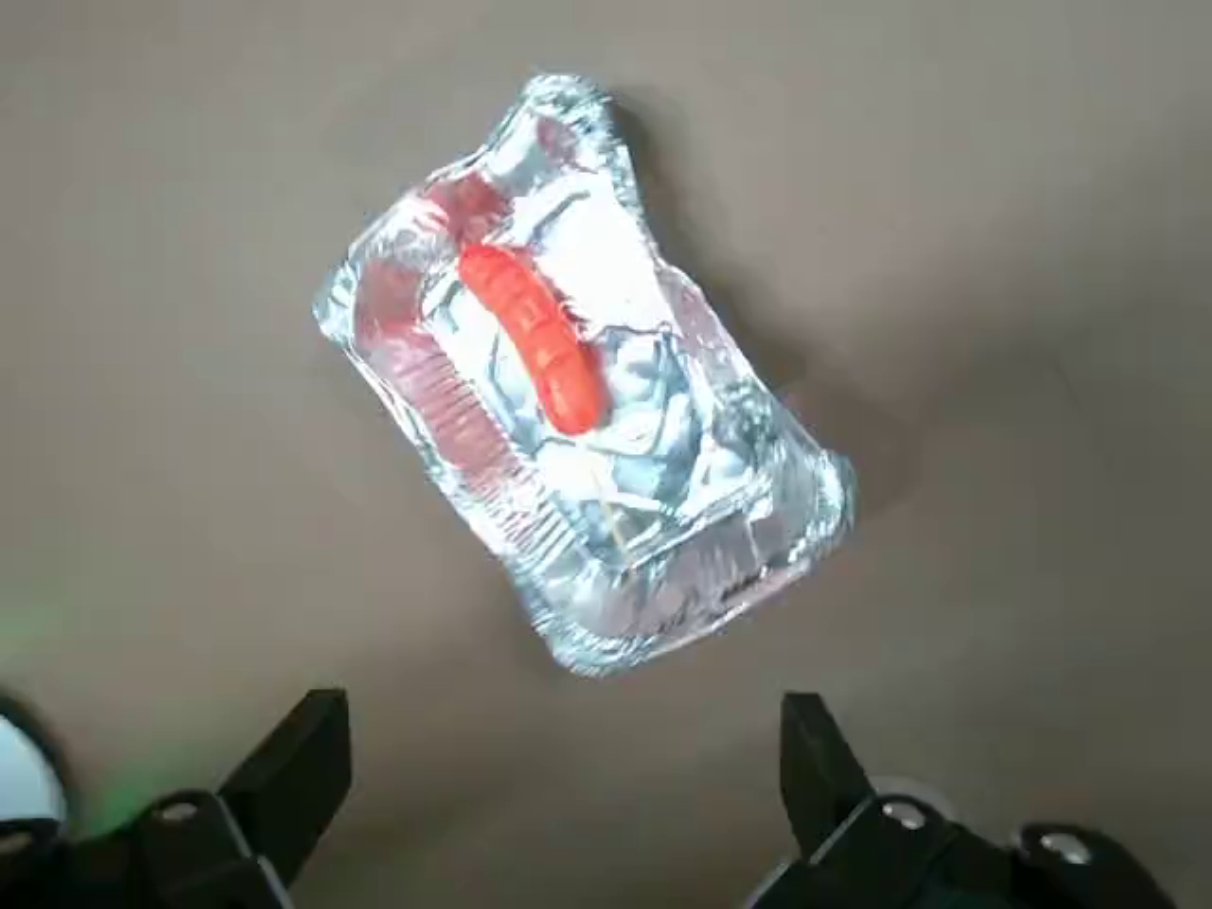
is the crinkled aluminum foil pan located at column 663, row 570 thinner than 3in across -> No
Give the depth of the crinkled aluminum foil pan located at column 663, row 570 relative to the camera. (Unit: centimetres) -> Somewhere near 35cm.
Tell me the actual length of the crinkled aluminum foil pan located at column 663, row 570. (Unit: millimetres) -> close to 227mm
